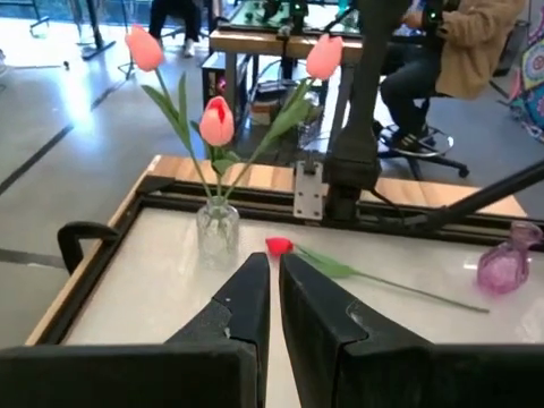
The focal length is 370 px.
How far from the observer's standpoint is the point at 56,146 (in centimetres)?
239.5

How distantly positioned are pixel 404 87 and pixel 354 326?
7.218ft

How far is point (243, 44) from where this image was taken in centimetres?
170.4

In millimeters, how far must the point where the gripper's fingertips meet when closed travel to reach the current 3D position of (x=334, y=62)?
345

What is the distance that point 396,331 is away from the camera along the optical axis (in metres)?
0.064

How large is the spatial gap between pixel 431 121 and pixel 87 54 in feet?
11.387

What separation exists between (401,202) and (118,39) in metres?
4.542

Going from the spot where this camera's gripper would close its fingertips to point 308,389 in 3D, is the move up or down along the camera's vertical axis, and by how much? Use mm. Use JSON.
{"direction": "down", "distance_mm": 18}

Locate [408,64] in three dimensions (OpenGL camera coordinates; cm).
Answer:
(71.8, 74.2, -201.8)

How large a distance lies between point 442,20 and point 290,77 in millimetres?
1190

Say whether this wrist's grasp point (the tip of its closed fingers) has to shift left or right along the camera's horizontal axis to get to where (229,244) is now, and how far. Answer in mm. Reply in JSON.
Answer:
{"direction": "left", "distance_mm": 65}

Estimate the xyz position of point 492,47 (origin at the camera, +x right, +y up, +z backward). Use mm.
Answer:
(974, 698, -1720)

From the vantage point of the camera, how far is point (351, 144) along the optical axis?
587mm

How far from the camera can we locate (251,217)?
0.663 metres

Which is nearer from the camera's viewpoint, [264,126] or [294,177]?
[294,177]

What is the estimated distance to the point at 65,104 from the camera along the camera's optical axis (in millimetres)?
2922

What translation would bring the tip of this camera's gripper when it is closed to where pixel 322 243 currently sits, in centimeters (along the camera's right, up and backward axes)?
(8.3, -4.6, -51.9)

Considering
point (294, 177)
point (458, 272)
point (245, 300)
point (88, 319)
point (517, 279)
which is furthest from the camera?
point (294, 177)

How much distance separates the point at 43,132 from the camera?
253.9 centimetres

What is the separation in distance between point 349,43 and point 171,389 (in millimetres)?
1912

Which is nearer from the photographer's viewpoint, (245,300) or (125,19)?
(245,300)

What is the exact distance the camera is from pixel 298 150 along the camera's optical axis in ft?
6.964

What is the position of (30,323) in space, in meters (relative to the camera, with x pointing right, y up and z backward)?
(-0.954, -0.472, -1.354)

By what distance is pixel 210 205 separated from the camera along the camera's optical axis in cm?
52.6

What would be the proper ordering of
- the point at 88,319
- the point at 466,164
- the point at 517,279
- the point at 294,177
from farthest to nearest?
the point at 466,164
the point at 294,177
the point at 517,279
the point at 88,319

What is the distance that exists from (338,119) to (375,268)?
57.86 inches
